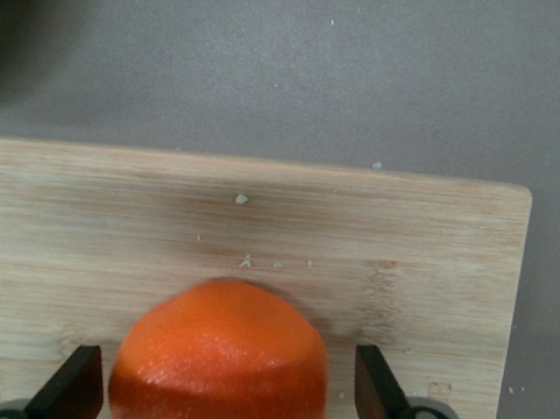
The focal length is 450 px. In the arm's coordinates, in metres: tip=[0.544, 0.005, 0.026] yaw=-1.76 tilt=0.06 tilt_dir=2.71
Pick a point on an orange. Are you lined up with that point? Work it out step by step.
Orange: at (219, 378)
Spot straight below the gripper: (229, 357)
Gap right in the image: about 0.001 m
Gap up in the image: about 0.011 m (measured in the arm's xy plane; from this camera angle, the point appears below the landing spot)
Image right, in the arm's axes = (cos(yaw), sin(yaw)) = (cos(-1.76), sin(-1.76)) = (-0.188, -0.982)
Image up, in the arm's axes = (-sin(yaw), cos(yaw)) = (0.982, -0.188)
Move = gap right * image right + gap up * image up = 0.001 * (-0.188, -0.982) + 0.011 * (0.982, -0.188) = (0.011, -0.003) m
New position = tip + move = (0.544, 0.005) + (0.011, -0.003) = (0.555, 0.002) m
Distance to move = sqrt(0.011^2 + (-0.003)^2) = 0.011 m
Lined up (within 0.02 m)? 0.011 < 0.02, so yes
